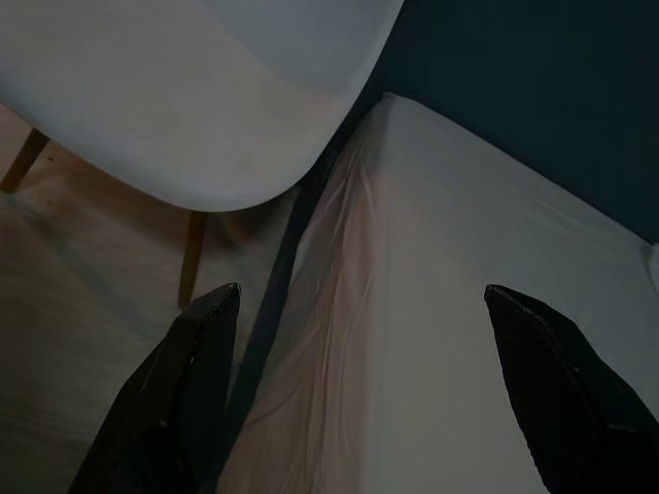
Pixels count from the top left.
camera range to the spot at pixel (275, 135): 50.8 cm.
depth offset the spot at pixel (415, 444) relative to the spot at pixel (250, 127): -14.2 cm.
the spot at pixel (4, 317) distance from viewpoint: 70.0 cm.
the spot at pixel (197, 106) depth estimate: 48.8 cm.
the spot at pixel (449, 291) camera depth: 50.1 cm.
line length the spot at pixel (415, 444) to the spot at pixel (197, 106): 43.0 cm.
